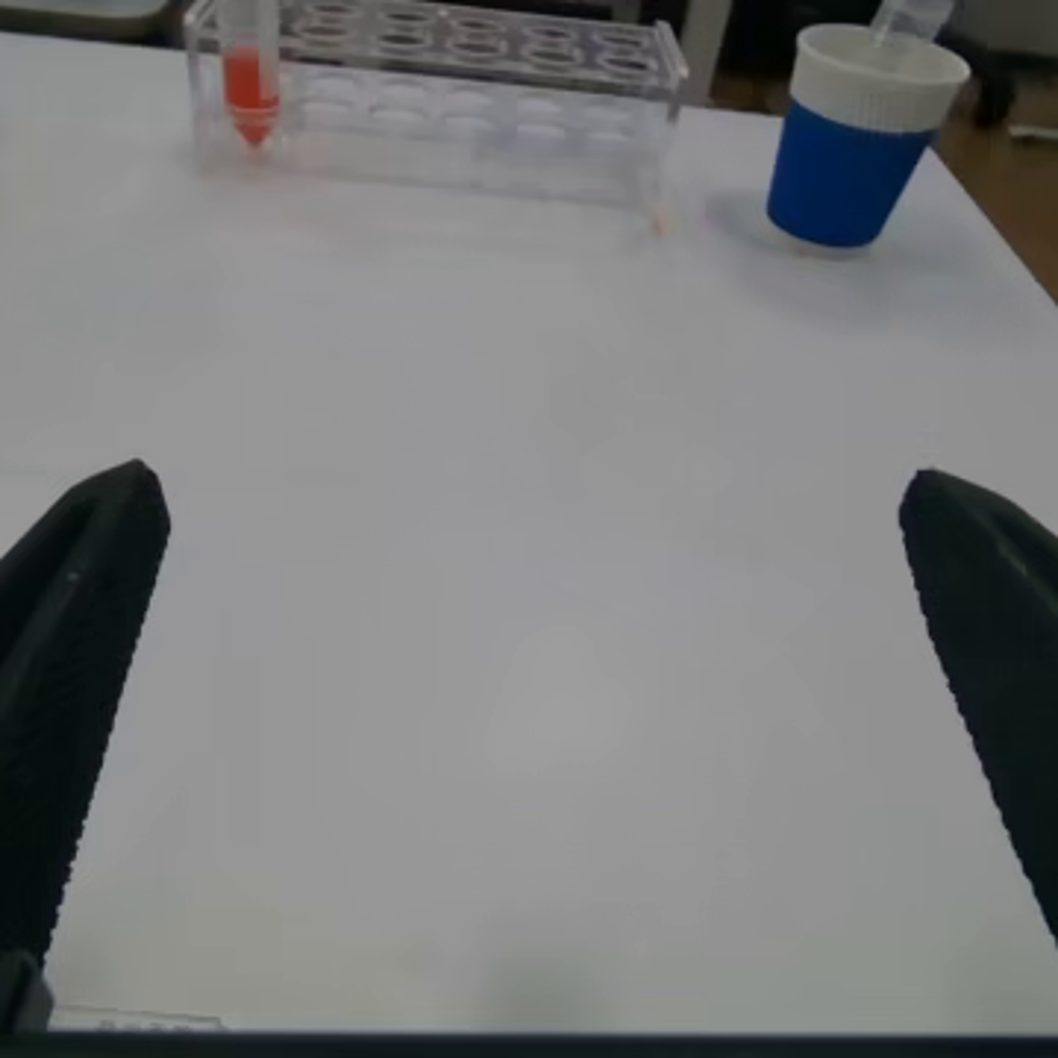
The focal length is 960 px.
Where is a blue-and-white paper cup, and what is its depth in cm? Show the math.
Pixel: (871, 104)
Edges: (837, 247), (882, 61)
Apparent size = √((882 - 837)² + (247 - 61)²) = 191 px
True size ≈ 8.8 cm
Depth = focal length × true size / apparent size = 960 × 8.8 / 191 = 44.2 cm
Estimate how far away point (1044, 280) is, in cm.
208.3
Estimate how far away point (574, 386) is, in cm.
38.3
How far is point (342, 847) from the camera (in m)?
0.234
